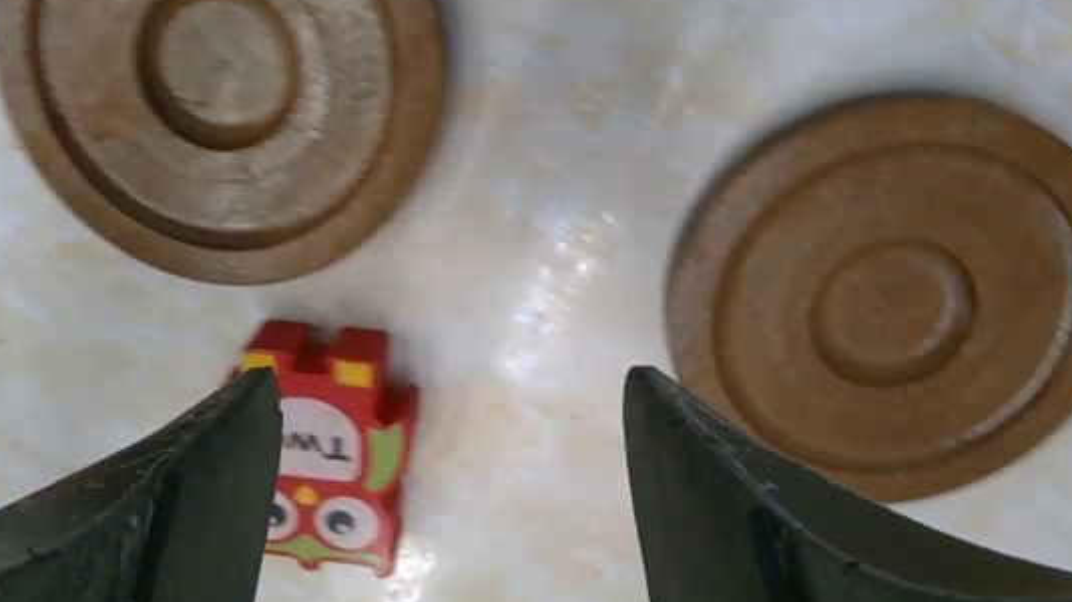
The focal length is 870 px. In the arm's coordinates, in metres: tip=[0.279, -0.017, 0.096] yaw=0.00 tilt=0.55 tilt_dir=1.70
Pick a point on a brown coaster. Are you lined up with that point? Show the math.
Brown coaster: at (902, 277)
Where the gripper would land: (482, 243)
Gap right in the image ~ 0.104 m
Gap up in the image ~ -0.003 m
Image right, in the arm's axes = (cos(yaw), sin(yaw)) = (cos(0.00), sin(0.00)) = (1.000, 0.000)
Image up, in the arm's axes = (-sin(yaw), cos(yaw)) = (0.000, 1.000)
Move = gap right * image right + gap up * image up = 0.104 * (1.000, 0.000) + (-0.003) * (0.000, 1.000) = (0.104, -0.003) m
New position = tip + move = (0.279, -0.017) + (0.104, -0.003) = (0.383, -0.020) m
Distance to move = sqrt(0.104**2 + (-0.003)**2) = 0.104 m
Lined up (within 0.02 m)? 0.104 >= 0.02, so no
